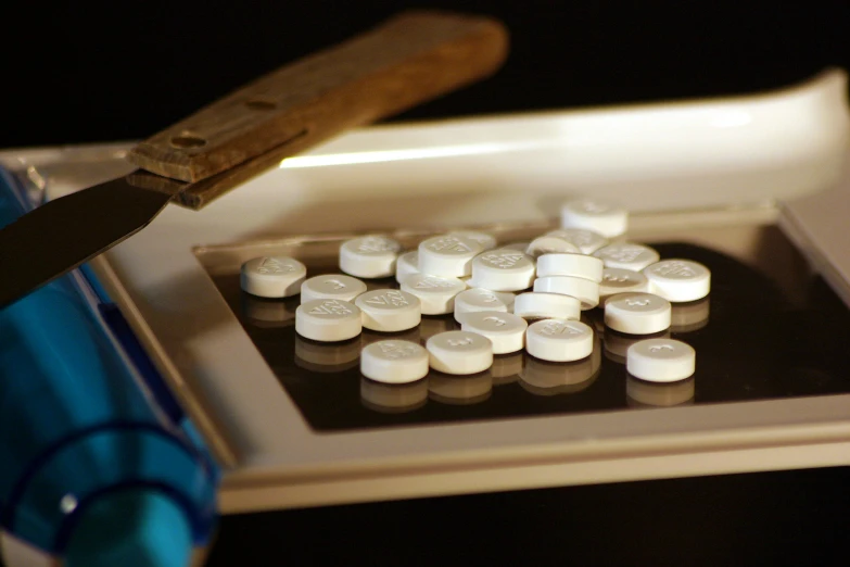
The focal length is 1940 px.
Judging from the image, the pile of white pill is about 0.07 metres long.
